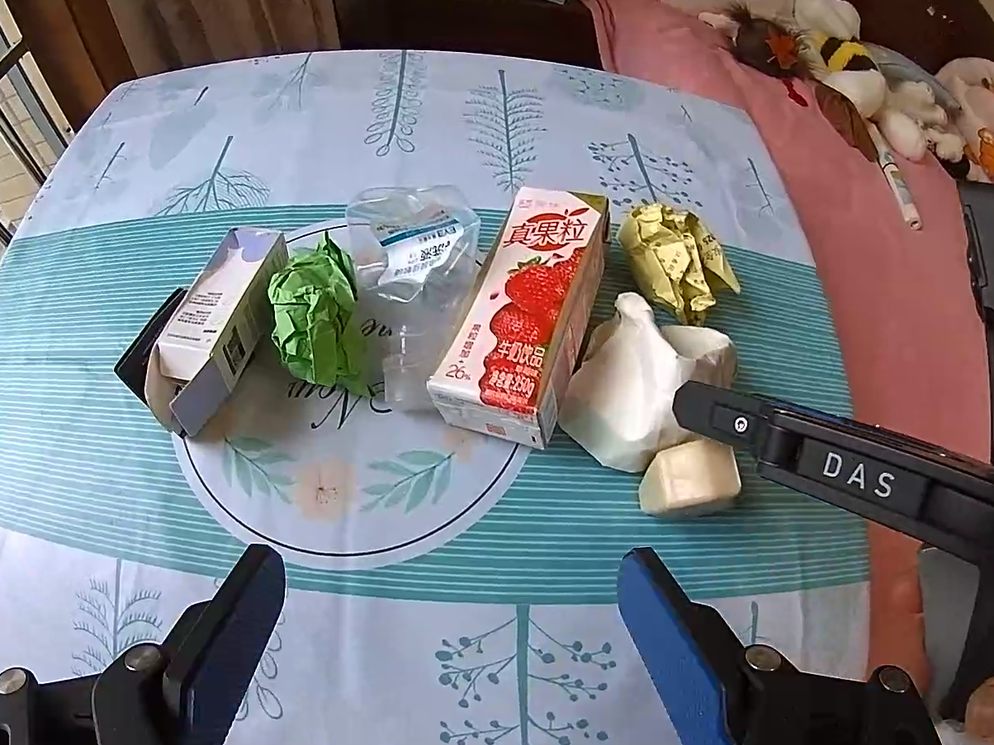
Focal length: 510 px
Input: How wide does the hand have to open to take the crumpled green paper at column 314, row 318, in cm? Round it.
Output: about 4 cm
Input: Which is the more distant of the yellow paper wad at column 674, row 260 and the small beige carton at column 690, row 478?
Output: the yellow paper wad
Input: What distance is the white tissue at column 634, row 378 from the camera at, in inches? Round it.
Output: about 9 in
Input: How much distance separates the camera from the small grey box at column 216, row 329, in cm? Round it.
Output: about 22 cm
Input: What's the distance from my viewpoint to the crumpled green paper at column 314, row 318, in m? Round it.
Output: about 0.21 m
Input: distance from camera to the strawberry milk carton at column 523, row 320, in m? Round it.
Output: about 0.22 m
